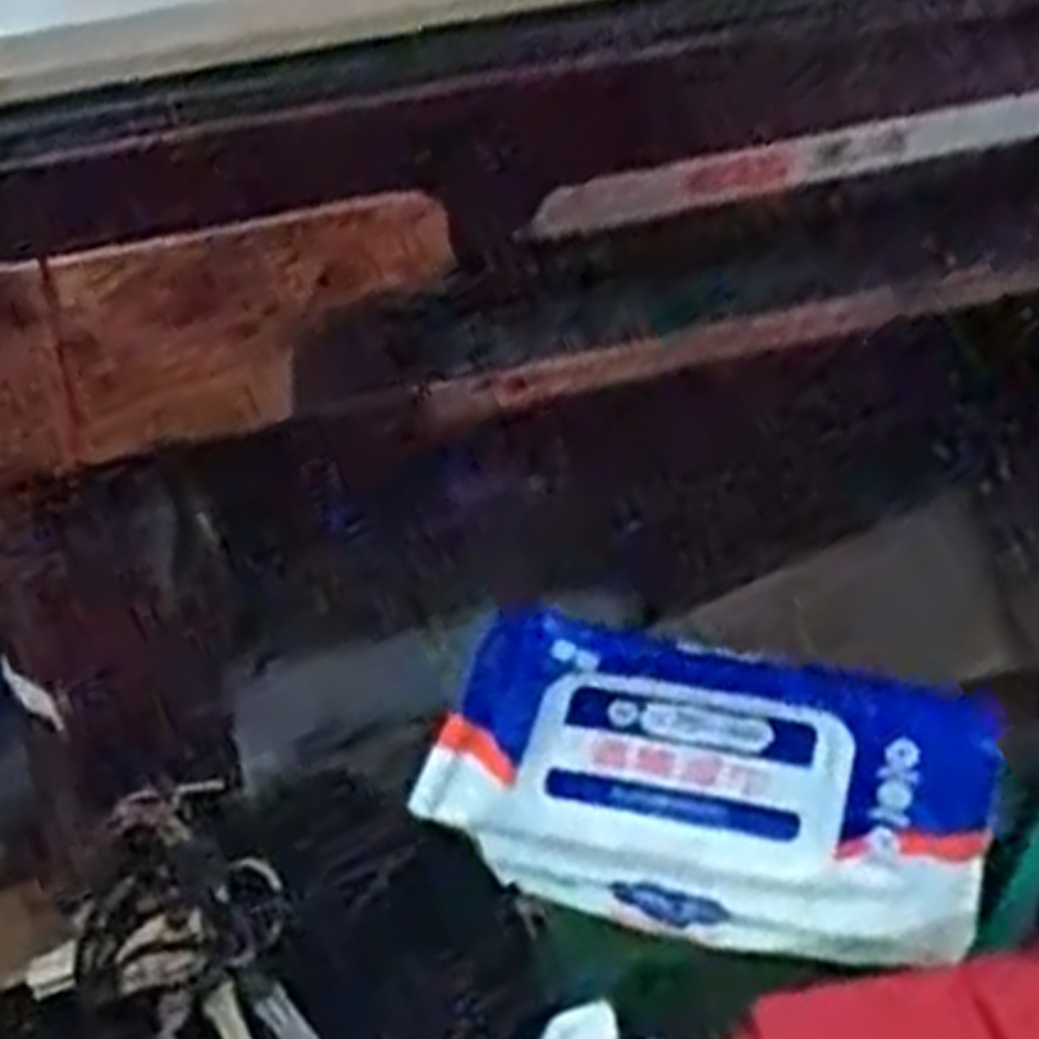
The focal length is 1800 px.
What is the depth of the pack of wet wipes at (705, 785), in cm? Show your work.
Edges: (434, 740), (988, 853)
True span: about 17.1 cm
Span in pixels = sqrt((988 - 434)^2 + (853 - 740)^2) = 565 px
Distance from the camera = focal length * true span / span in pixels = 1800 * 17.1 / 565 = 54.5 cm
